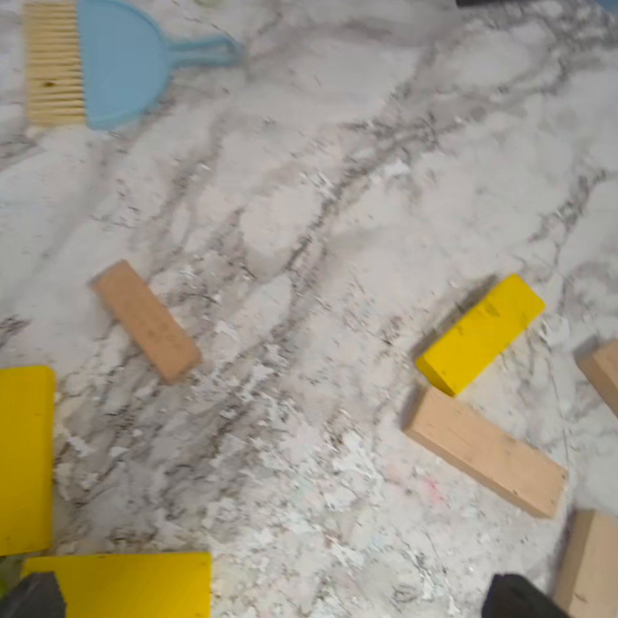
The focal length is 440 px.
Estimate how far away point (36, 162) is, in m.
0.304
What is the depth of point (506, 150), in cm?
34.3
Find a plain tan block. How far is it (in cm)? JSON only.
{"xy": [452, 430], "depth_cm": 25.6}
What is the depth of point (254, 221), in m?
0.304
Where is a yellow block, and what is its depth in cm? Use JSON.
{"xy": [120, 592], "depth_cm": 21.5}
